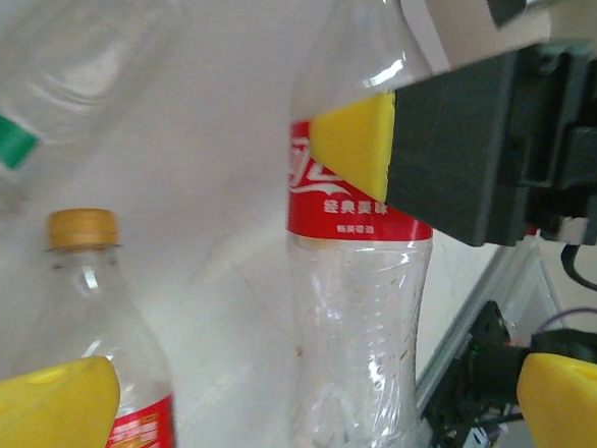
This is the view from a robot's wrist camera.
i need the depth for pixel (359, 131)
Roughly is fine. 13 cm
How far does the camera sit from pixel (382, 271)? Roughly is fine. 15 cm
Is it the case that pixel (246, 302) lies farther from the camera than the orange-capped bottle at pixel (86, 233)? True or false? true
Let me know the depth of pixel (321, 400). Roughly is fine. 17 cm
